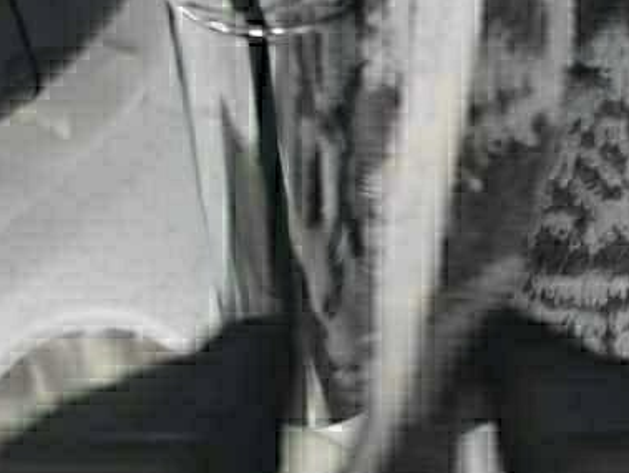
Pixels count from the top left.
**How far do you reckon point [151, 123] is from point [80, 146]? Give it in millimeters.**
53 millimeters

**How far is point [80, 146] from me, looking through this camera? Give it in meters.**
0.459 meters

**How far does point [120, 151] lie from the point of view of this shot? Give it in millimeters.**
444 millimeters

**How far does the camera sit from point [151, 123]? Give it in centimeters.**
42.0 centimeters

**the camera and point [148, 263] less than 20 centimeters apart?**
no

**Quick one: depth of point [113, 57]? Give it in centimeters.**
40.2 centimeters

